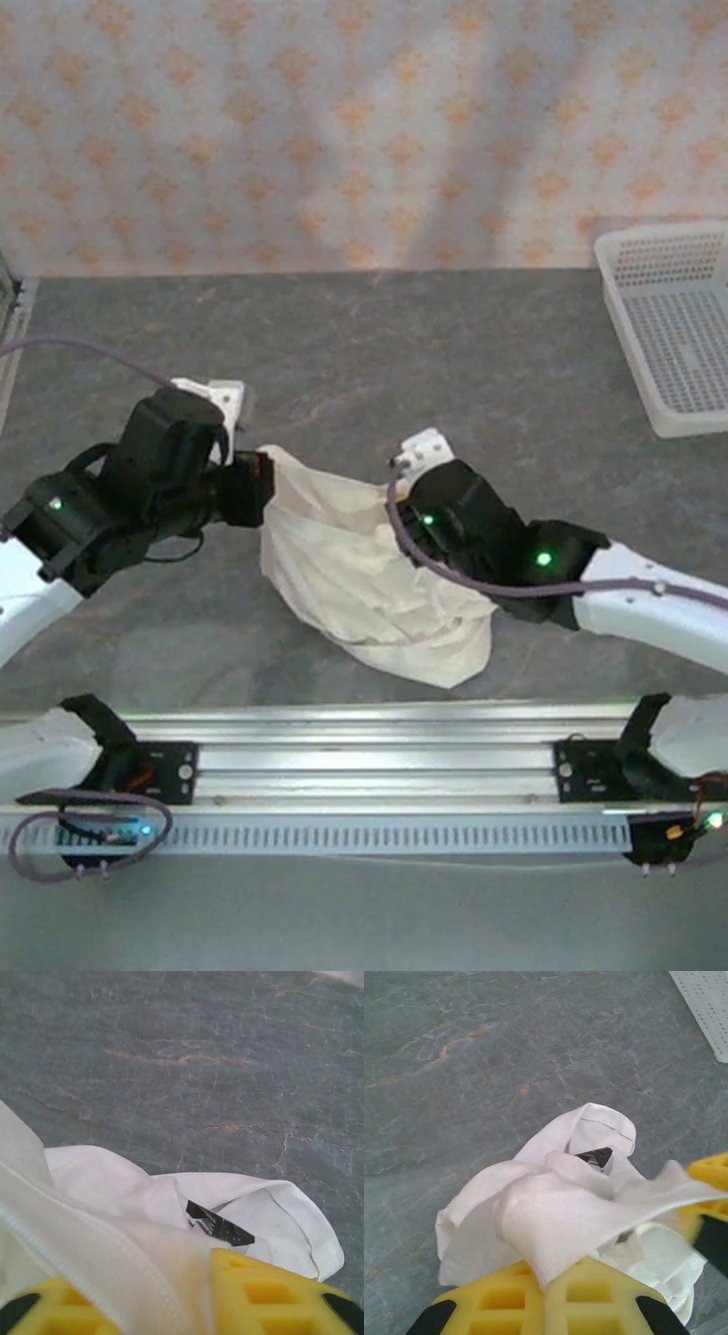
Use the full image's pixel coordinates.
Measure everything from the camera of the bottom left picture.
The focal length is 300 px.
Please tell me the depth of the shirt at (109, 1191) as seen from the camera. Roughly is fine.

Its depth is about 23 cm.

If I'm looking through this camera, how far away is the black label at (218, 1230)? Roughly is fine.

Roughly 21 cm from the viewpoint.

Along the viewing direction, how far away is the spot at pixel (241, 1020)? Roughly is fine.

41 cm or so.

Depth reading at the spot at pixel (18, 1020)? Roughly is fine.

It's about 39 cm away.

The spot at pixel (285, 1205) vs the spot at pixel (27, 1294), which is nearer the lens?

The spot at pixel (27, 1294) is closer.

